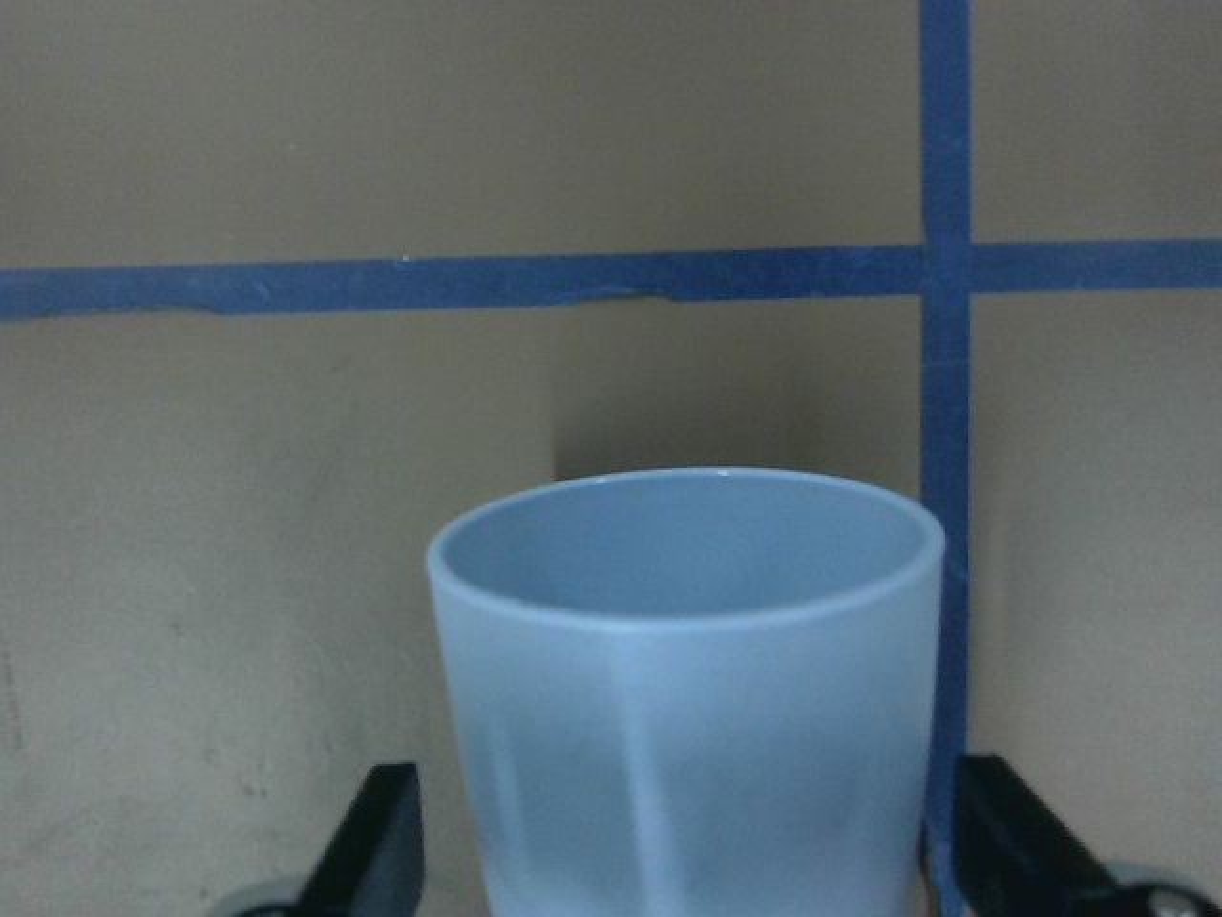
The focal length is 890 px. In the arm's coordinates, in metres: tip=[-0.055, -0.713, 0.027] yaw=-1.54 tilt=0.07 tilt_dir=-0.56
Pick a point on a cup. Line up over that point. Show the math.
Cup: at (690, 654)
Going straight down, the gripper lands at: (681, 780)
Offset right in the picture ≈ -0.004 m
Offset up in the picture ≈ 0.036 m
Picture right, in the arm's axes = (cos(yaw), sin(yaw)) = (cos(-1.54), sin(-1.54)) = (0.031, -1.000)
Picture up, in the arm's axes = (-sin(yaw), cos(yaw)) = (1.000, 0.031)
Move = offset right × picture right + offset up × picture up = -0.004 × (0.031, -1.000) + 0.036 × (1.000, 0.031) = (0.036, 0.005) m
Target = tip + move = (-0.055, -0.713) + (0.036, 0.005) = (-0.019, -0.708) m
Distance to move = √(0.036² + 0.005²) = 0.036 m
Lined up to begin with (within 0.02 m)? 0.036 ≥ 0.02, so no
